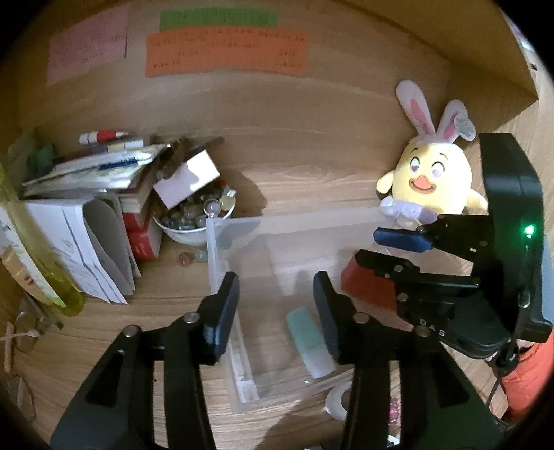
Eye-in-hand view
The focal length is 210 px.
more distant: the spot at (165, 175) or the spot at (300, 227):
The spot at (300, 227).
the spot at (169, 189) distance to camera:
8.3 inches.
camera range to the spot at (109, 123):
7.7 inches.
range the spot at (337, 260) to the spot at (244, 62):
11.3 inches.
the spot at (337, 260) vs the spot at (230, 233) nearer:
The spot at (230, 233).
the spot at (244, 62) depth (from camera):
8.2 inches.
